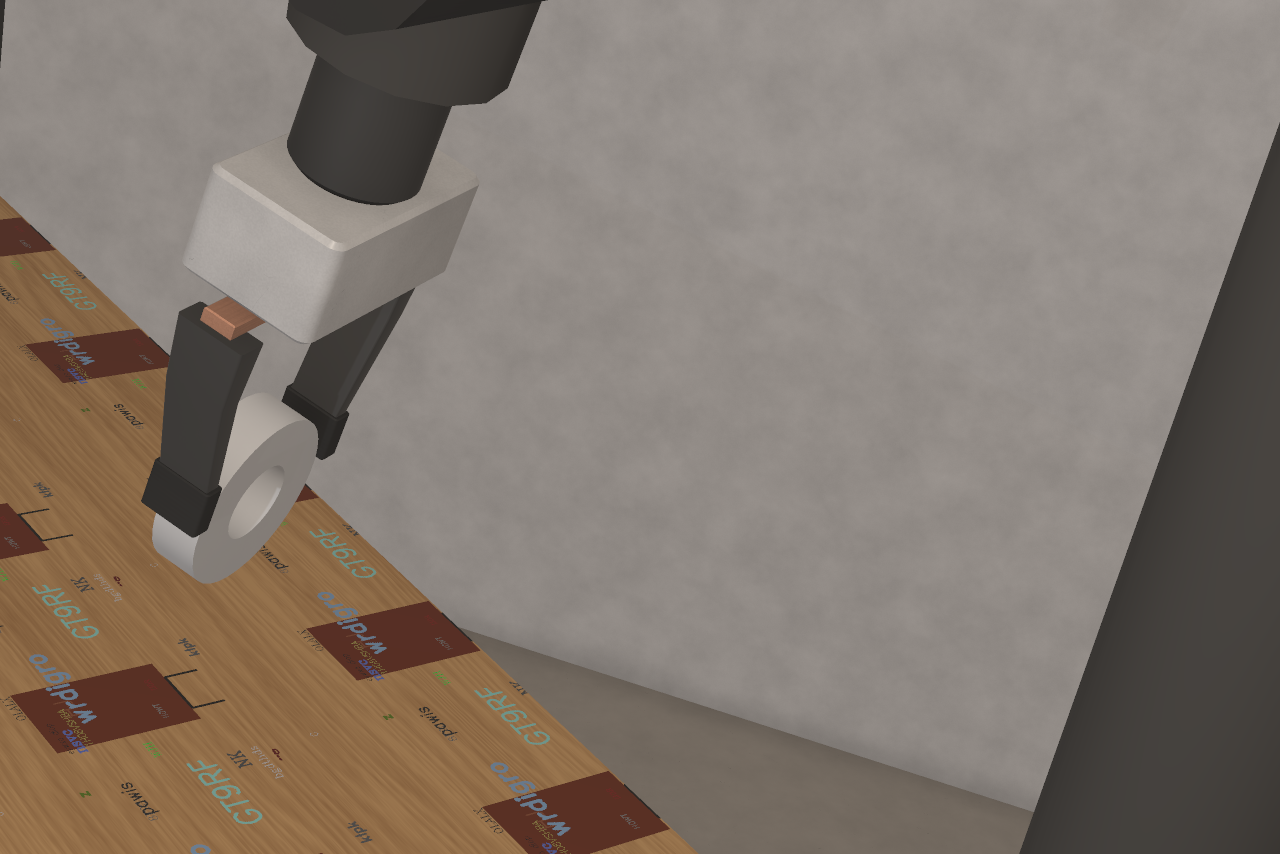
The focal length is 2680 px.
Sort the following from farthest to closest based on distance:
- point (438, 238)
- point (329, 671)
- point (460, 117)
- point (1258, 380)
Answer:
1. point (460, 117)
2. point (329, 671)
3. point (438, 238)
4. point (1258, 380)

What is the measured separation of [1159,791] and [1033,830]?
62 millimetres

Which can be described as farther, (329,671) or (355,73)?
(329,671)

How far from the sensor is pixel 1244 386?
2.164 feet

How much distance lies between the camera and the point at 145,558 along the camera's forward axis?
1429 millimetres

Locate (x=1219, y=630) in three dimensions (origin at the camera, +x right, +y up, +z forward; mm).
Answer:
(147, -52, 679)

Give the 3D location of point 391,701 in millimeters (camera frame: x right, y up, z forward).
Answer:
(-125, -138, 1353)

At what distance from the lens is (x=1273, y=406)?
0.655 m

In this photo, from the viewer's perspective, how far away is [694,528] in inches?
117.96

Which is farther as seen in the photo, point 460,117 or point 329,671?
point 460,117

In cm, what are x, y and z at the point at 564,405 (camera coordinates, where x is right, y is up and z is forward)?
(-8.4, 2.4, 298.1)

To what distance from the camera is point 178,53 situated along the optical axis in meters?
2.943

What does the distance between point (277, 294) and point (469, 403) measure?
212.8 cm

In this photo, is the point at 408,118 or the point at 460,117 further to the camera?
the point at 460,117

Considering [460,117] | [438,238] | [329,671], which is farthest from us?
[460,117]

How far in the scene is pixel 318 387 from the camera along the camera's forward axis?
3.287 feet

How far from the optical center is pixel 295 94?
292.2cm

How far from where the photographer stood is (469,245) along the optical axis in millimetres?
2935

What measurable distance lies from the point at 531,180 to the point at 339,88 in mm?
2012

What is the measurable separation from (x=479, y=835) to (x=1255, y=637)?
0.650 m

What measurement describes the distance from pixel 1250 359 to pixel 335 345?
42.9 centimetres

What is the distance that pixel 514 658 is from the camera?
10.177 feet

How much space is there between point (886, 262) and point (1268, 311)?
7.084ft
